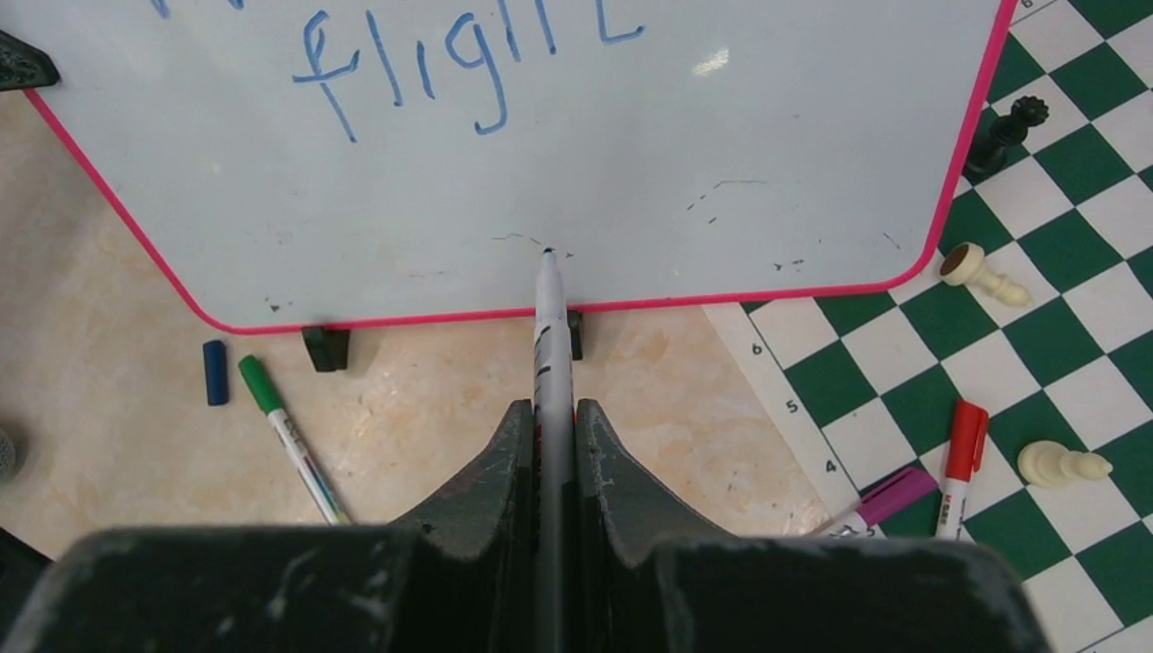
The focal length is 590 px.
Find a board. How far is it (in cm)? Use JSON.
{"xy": [346, 153], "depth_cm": 28.8}
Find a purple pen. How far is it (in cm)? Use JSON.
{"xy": [910, 483], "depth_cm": 30.1}
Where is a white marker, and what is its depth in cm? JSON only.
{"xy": [549, 333], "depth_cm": 15.4}
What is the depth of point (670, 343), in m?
0.343
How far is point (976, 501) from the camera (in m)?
0.301
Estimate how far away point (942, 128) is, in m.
0.250
